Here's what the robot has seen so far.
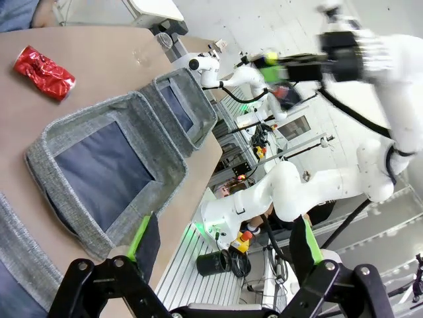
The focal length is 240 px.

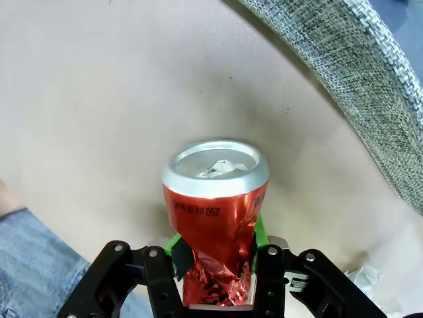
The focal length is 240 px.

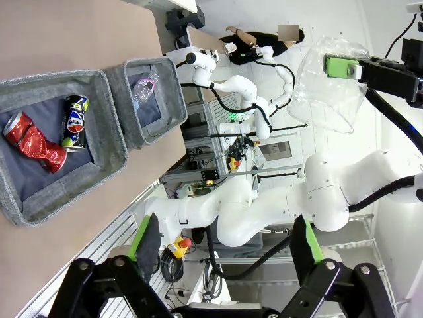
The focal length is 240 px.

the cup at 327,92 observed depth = 248 mm.
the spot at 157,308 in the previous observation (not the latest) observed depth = 73 mm.
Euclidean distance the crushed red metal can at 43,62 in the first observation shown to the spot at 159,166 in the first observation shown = 345 mm.
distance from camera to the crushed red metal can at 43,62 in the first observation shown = 315 mm.
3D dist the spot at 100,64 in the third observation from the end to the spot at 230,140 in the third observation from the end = 1532 mm.
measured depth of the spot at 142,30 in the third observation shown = 728 mm.
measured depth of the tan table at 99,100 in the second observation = 139 mm.
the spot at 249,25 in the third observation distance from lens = 3193 mm.
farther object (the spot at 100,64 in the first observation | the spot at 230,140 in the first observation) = The spot at 230,140 in the first observation.
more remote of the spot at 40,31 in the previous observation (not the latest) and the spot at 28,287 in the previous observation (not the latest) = The spot at 28,287 in the previous observation (not the latest).
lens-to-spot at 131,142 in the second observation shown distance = 149 mm.
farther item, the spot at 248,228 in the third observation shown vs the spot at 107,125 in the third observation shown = The spot at 248,228 in the third observation shown.
